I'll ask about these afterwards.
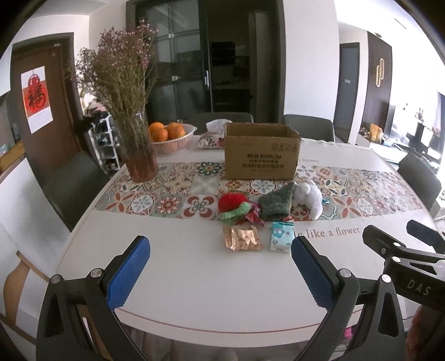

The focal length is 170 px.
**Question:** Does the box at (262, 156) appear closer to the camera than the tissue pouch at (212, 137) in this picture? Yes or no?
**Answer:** Yes

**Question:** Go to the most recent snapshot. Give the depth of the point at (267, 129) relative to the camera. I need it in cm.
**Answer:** 57.8 centimetres

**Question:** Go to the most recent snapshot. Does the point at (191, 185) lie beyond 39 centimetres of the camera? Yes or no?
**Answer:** Yes

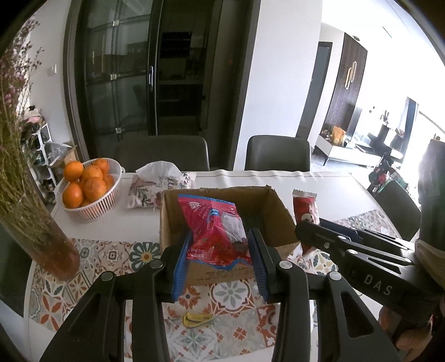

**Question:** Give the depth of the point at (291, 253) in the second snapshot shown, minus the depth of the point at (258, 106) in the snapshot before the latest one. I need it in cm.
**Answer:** -131.1 centimetres

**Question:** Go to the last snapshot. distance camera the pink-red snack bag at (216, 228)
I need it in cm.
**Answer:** 11.1 centimetres

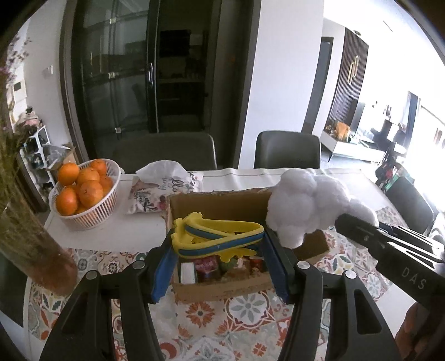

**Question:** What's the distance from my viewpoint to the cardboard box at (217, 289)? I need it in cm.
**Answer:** 19.8 centimetres

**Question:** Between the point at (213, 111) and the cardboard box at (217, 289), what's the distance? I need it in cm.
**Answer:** 152.7 centimetres

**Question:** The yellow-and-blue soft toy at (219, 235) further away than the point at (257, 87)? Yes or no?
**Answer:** No

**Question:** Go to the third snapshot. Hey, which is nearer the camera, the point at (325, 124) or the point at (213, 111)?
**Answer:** The point at (213, 111)

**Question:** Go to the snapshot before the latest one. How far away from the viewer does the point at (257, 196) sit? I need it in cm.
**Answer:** 37.5 centimetres

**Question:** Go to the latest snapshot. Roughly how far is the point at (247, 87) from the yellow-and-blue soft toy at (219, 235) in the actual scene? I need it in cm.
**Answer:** 132.7 centimetres

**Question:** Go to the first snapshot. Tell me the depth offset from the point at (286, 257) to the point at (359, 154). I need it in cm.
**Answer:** 38.3 centimetres

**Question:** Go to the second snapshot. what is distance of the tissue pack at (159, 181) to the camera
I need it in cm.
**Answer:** 47.0 centimetres

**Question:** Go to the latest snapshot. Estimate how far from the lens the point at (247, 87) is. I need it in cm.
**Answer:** 113.8 centimetres

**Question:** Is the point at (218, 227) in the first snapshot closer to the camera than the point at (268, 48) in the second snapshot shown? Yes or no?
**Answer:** Yes

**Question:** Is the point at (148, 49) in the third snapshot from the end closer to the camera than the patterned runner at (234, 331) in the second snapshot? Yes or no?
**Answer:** No

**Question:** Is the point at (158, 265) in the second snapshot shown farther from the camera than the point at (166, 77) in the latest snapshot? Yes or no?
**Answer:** No

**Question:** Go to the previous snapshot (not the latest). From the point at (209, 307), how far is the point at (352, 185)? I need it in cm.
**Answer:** 89.2 centimetres

